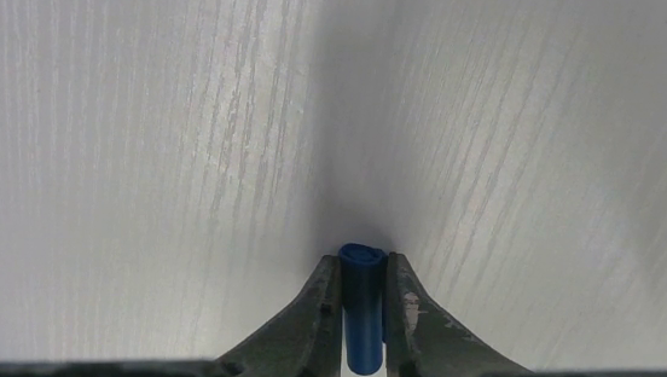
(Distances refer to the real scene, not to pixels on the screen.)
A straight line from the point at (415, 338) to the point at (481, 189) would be 6.3 centimeters long.
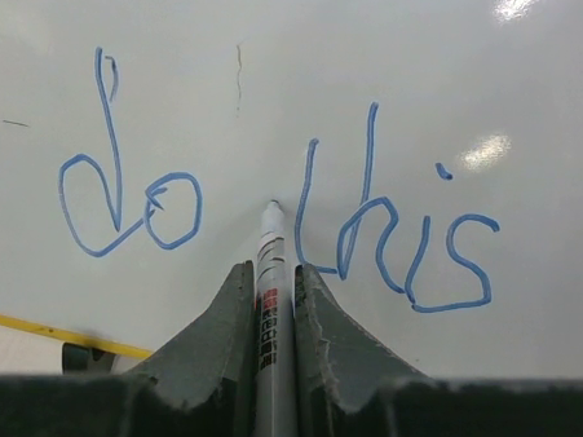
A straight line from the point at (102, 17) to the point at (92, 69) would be 2.0 centimeters long.
